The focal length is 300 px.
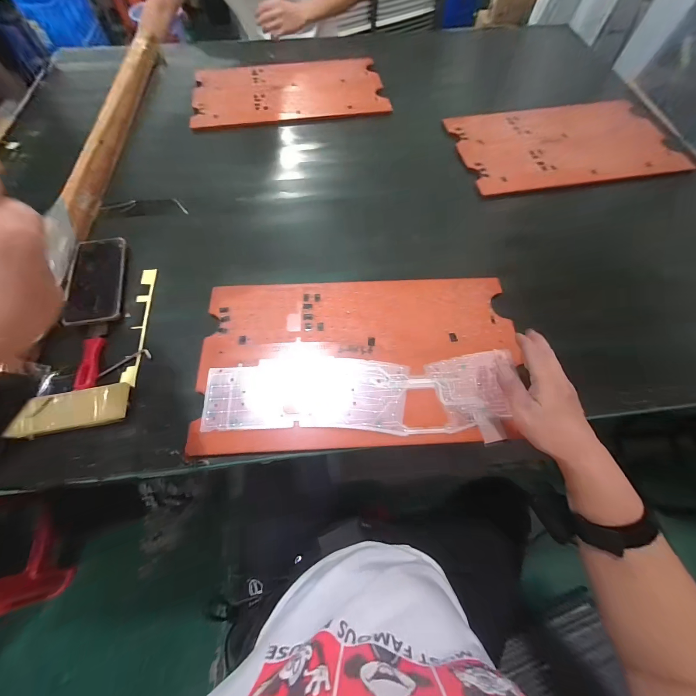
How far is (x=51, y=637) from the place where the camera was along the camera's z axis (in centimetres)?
87.8

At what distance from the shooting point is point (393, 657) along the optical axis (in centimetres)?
27.0

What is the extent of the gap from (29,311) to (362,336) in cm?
34.7

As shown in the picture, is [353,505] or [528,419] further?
[353,505]

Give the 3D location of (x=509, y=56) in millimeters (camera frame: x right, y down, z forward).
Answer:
(976, -1755, 1795)

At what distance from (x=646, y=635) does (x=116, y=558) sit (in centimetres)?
134.1

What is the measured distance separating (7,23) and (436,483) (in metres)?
1.718

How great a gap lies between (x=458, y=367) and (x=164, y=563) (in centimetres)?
126.1

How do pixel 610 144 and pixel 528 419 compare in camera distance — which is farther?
pixel 610 144

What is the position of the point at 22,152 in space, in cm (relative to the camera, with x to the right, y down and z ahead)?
(-72.9, -43.7, 66.6)

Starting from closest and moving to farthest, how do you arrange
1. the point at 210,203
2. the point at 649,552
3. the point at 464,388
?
the point at 649,552
the point at 464,388
the point at 210,203

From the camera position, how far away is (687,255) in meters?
0.558

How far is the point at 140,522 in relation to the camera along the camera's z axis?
104.5cm

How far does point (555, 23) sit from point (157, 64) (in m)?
1.858

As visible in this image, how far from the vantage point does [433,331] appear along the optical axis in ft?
1.505

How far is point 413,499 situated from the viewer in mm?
769

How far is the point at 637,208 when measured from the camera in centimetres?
60.4

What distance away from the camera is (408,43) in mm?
1718

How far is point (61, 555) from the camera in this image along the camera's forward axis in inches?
37.41

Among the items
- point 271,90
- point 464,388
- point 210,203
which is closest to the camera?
point 464,388

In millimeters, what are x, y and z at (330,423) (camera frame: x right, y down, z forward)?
(-24, 101, 400)

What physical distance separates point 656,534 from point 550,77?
89.68 inches

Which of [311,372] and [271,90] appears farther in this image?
[271,90]
